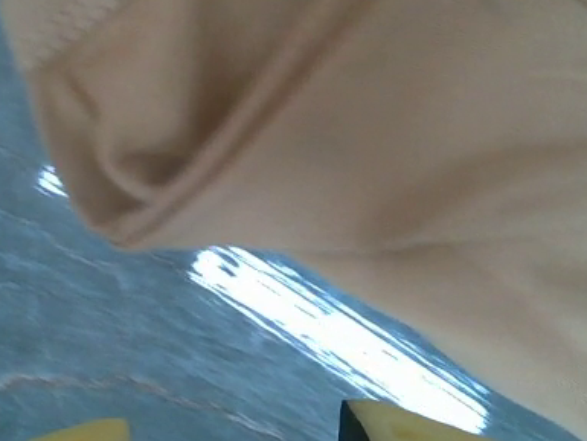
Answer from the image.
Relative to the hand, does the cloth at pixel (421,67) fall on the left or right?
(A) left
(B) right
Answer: B
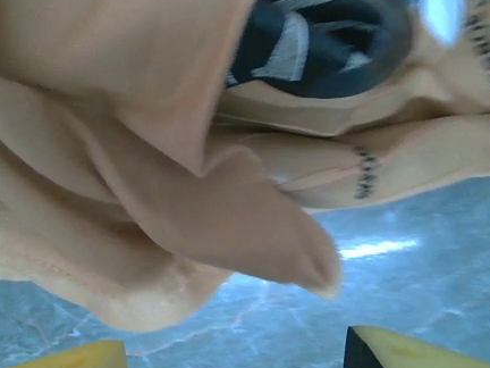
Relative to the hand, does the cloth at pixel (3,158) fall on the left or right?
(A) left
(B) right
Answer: A
